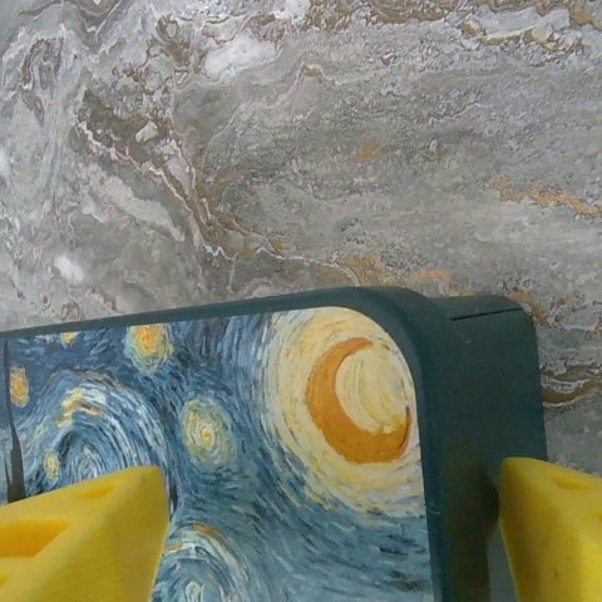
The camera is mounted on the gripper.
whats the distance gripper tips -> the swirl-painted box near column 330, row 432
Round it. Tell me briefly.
The distance from the fingertips to the swirl-painted box near column 330, row 432 is 0.02 meters.
